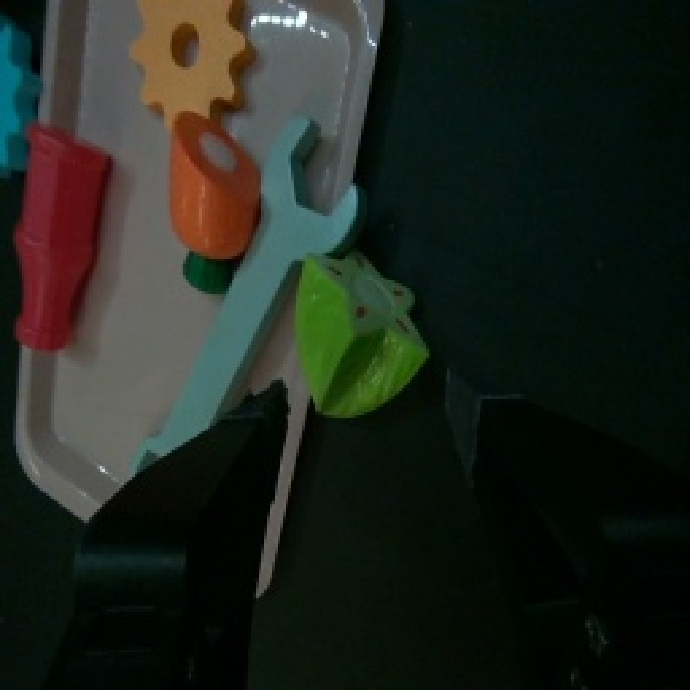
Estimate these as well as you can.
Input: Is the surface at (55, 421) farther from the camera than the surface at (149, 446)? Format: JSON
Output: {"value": true}
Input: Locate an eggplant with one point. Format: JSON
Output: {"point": null}
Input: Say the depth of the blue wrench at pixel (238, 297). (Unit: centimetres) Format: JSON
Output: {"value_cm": 21.7}
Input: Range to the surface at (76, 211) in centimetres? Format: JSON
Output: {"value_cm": 24.0}
